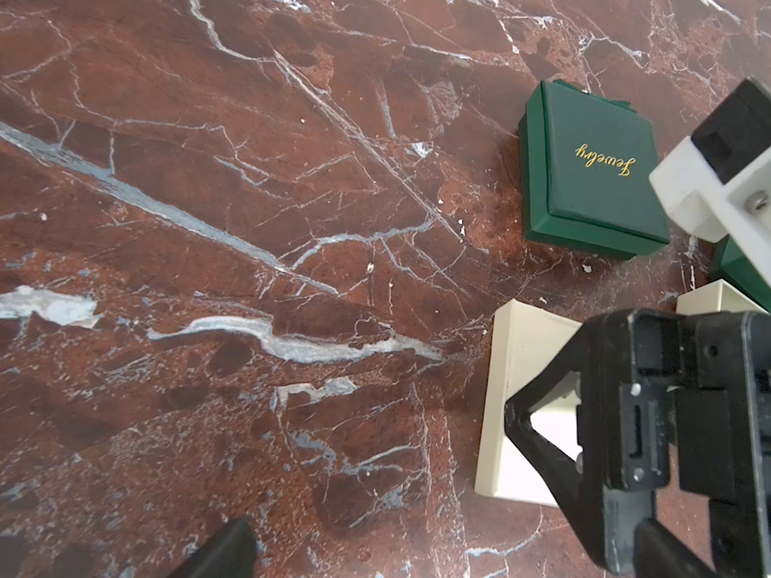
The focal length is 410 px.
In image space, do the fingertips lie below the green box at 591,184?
yes
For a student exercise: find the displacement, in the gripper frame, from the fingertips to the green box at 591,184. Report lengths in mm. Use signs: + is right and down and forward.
(+82, -45, +173)
